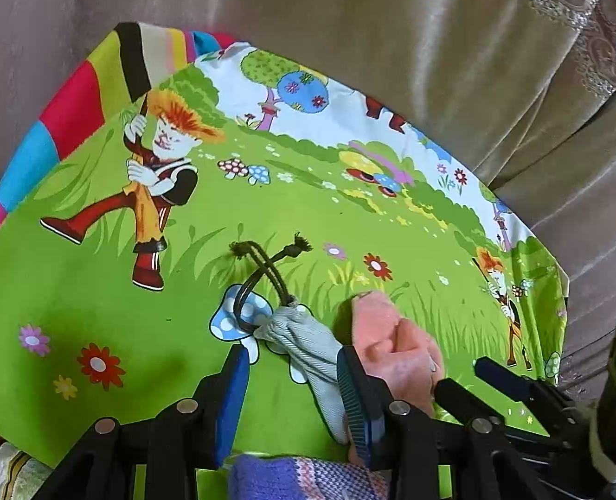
What's the camera depth reading for point (x=274, y=172)? Round it.
approximately 35 centimetres
What's the camera depth reading for point (x=451, y=431)? Round it.
approximately 7 centimetres
What's the camera depth reading for point (x=347, y=256)? Round it.
approximately 31 centimetres
What's the camera depth reading for point (x=462, y=258)? Round it.
approximately 45 centimetres
What's the camera depth reading for point (x=226, y=469)? Round it.
approximately 14 centimetres
What's the camera depth reading for point (x=312, y=286)? Round it.
approximately 27 centimetres
the depth at point (x=121, y=407)? Round it.
approximately 14 centimetres
What is the direct line distance between point (x=451, y=431) and point (x=312, y=286)? Round it.
approximately 20 centimetres
